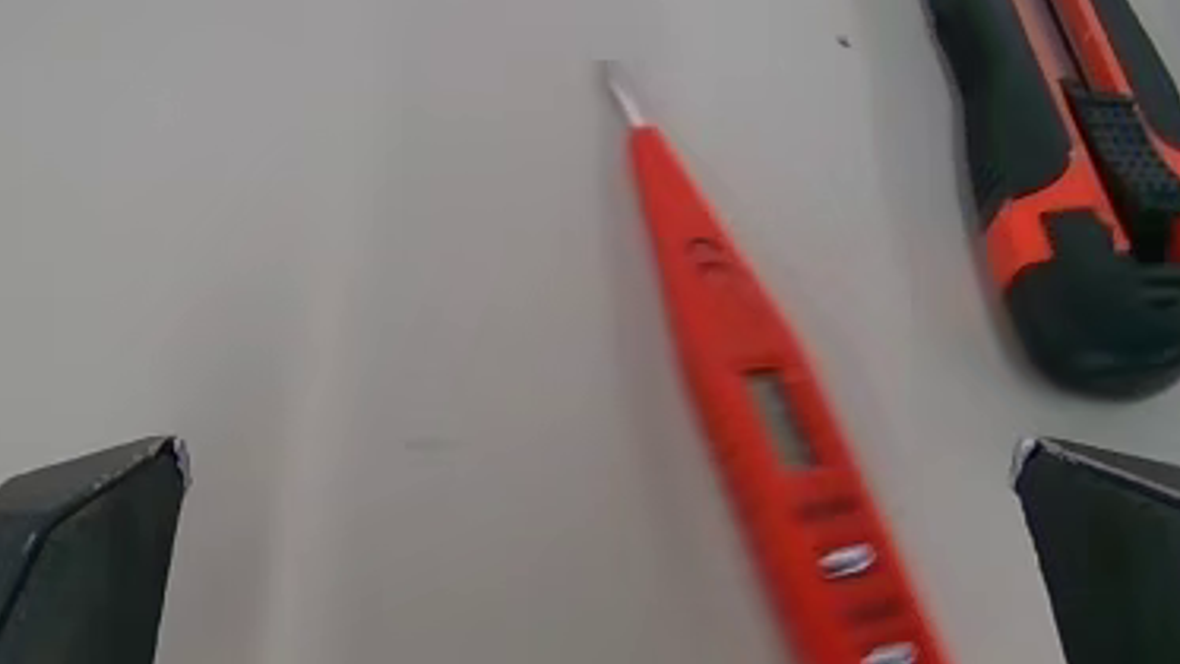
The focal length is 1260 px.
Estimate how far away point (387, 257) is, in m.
0.19
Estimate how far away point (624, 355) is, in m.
0.18
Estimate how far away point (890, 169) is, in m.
0.21
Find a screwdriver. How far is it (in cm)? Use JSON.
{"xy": [855, 621], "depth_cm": 15.8}
